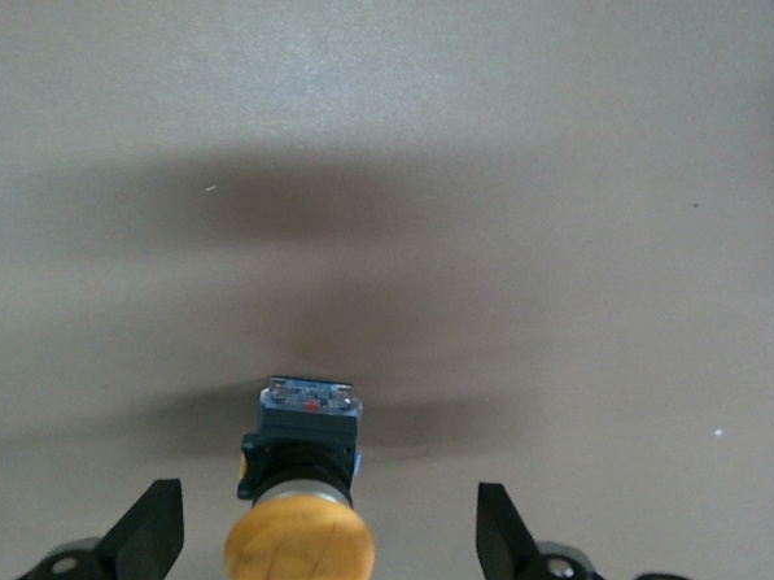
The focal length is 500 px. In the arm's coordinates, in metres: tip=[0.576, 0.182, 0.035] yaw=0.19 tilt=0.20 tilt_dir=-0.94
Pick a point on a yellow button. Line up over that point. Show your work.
Yellow button: at (300, 550)
Going straight down, the gripper lands at: (334, 496)
Gap right in the image ≈ -0.010 m
Gap up in the image ≈ 0.013 m (as if seen from straight overhead; perspective puts the point's pixel below the landing spot)
Image right, in the arm's axes = (cos(yaw), sin(yaw)) = (cos(0.19), sin(0.19)) = (0.982, 0.189)
Image up, in the arm's axes = (-sin(yaw), cos(yaw)) = (-0.189, 0.982)
Move = gap right × image right + gap up × image up = -0.010 × (0.982, 0.189) + 0.013 × (-0.189, 0.982) = (-0.012, 0.011) m
Goal = tip + move = (0.576, 0.182) + (-0.012, 0.011) = (0.564, 0.193) m
Distance to move = √((-0.012)² + 0.011²) = 0.016 m
Lined up to begin with (within 0.02 m)? 0.016 < 0.02, so yes
